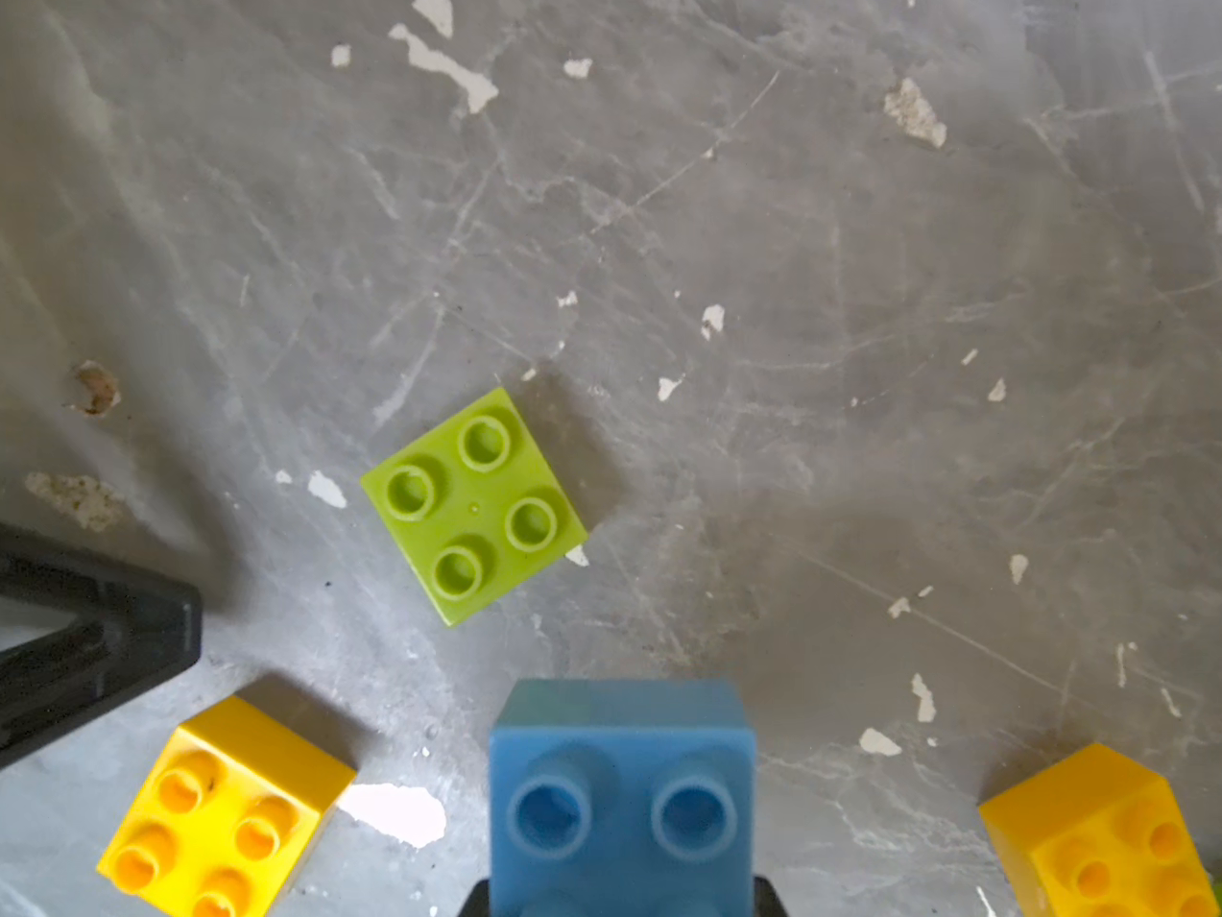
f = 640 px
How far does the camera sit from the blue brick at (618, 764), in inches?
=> Maybe 3 inches.
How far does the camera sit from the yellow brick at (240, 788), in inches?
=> Maybe 5 inches.
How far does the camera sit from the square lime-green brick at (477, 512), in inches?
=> Maybe 5 inches.
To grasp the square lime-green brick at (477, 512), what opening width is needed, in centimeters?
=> It's about 3 centimeters across.
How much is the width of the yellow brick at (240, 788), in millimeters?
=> The yellow brick at (240, 788): about 31 millimeters.
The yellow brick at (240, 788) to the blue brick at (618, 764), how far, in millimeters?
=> Roughly 89 millimeters in a straight line.
